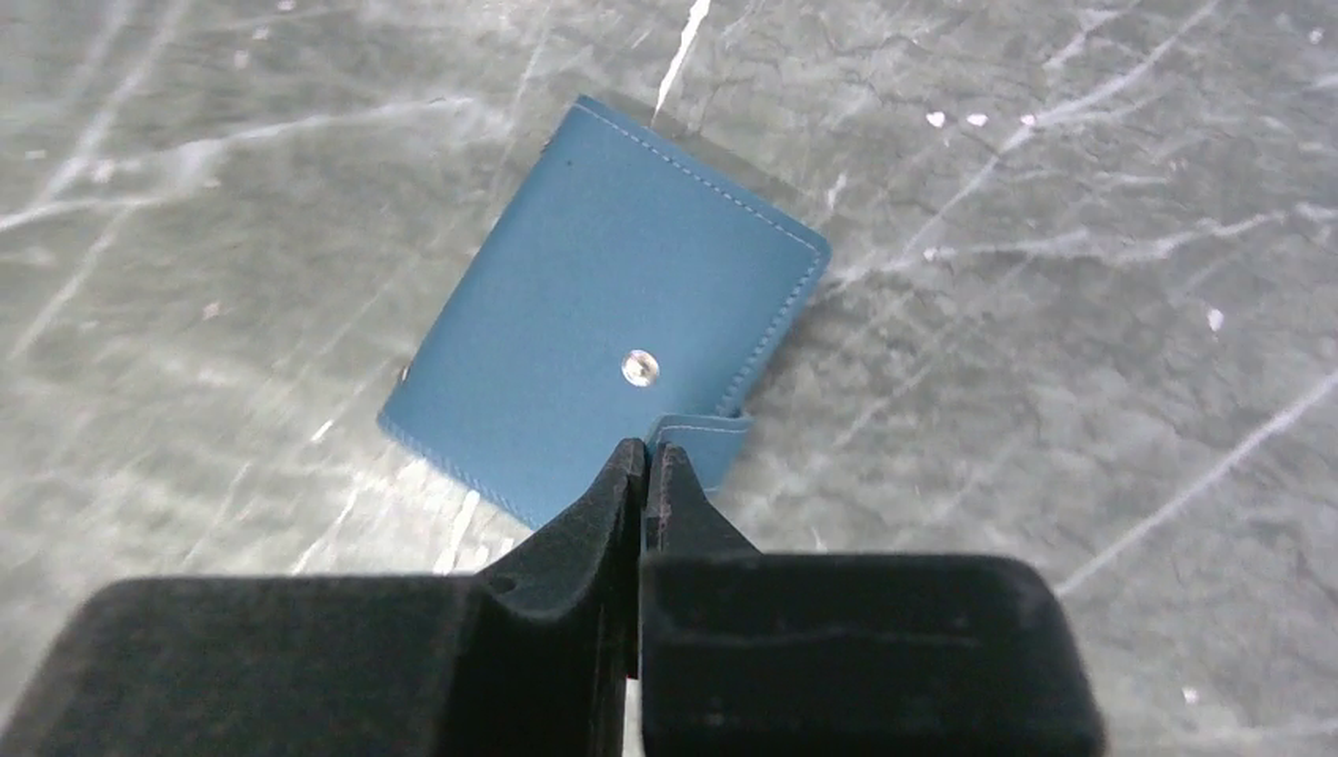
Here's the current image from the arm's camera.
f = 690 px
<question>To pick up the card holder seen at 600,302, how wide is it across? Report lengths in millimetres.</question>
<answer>85</answer>
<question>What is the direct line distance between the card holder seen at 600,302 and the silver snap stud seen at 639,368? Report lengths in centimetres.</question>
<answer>2.0</answer>
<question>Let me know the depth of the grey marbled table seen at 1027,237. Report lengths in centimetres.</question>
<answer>18.4</answer>
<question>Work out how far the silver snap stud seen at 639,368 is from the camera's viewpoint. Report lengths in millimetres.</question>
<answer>176</answer>
